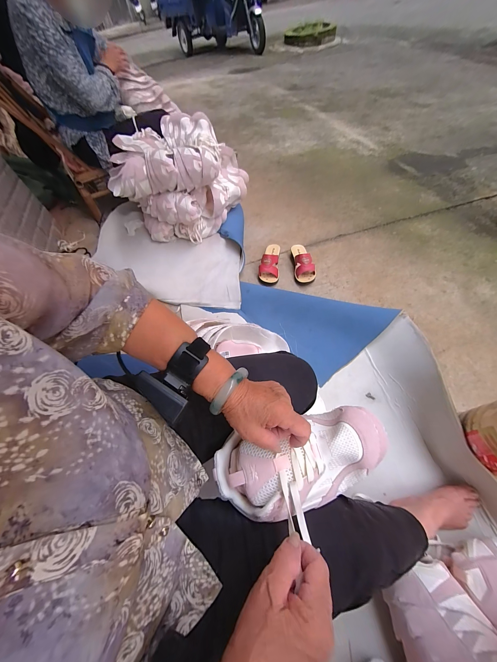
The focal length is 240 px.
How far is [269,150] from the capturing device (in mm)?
1820

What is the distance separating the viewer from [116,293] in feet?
0.808

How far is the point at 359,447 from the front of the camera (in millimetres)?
302

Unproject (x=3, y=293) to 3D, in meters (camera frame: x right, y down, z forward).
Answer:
(-0.181, -0.028, 0.176)

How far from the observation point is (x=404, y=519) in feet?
1.475

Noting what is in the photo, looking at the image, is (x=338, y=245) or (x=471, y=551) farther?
(x=338, y=245)

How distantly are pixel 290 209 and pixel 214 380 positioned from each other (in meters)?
1.292

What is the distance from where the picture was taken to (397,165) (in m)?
1.558

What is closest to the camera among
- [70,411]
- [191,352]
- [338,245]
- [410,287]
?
[70,411]

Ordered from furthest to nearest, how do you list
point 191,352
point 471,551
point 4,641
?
point 471,551, point 191,352, point 4,641

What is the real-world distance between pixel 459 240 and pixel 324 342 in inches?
36.22

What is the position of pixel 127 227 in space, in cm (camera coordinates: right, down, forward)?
(-65.0, -55.6, 128.0)

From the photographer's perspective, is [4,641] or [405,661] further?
[405,661]

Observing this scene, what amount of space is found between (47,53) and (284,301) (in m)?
1.257

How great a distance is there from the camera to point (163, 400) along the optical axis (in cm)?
26.9

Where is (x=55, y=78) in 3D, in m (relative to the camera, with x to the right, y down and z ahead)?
(-0.748, -0.982, 0.926)

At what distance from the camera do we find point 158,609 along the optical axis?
0.725 feet

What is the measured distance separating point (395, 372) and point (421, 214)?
39.90 inches

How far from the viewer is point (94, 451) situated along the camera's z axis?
177mm

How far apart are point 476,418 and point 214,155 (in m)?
1.256

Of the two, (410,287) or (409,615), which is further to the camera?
(410,287)

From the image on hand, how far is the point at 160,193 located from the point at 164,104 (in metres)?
0.591

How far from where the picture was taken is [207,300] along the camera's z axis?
982 millimetres
